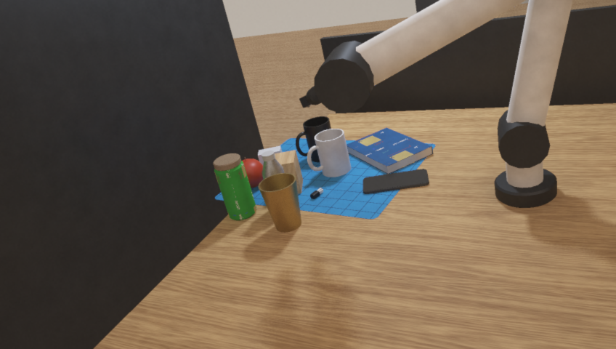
Q1. Judging by depth only, is the book at (388, 150) nearer to the viewer than the cup at (282, 201)?
A1. no

Q2. am i right that the phone at (395, 181) is further from camera than the spot at pixel (485, 31)
A2. no

Q3. If I drew a straight line from the cup at (282, 201) to the book at (388, 150), how long would it be? A rough figure will do. Reply in plain English.
A3. Measured point to point, the cup at (282, 201) and the book at (388, 150) are 0.4m apart.

Q4. Looking at this photo, what's the depth of the spot at pixel (174, 91)? A rough figure will do. Reply in plain English.
A4. The scene depth at the spot at pixel (174, 91) is 1.7m.

Q5. From the viewpoint of this shot, is the jar at (234, 187) under 0.7m away?
A5. no

Q6. Give me the range from the camera to the spot at pixel (511, 206). A rough figure will do. Reply in plain English.
A6. The spot at pixel (511, 206) appears at a camera distance of 1.1m.

